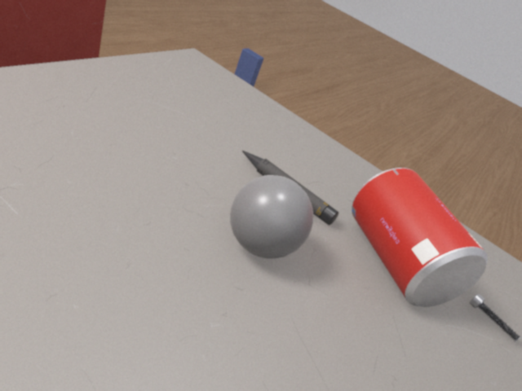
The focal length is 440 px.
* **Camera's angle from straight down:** 56°
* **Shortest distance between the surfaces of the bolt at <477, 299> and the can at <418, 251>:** 1 inch
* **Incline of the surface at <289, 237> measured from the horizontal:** 76°
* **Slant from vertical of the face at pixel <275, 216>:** 40°
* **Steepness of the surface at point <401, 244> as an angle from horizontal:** 76°
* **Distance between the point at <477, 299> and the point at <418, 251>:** 4 inches
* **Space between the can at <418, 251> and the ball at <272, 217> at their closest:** 3 inches
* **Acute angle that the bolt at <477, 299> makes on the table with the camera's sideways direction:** 53°
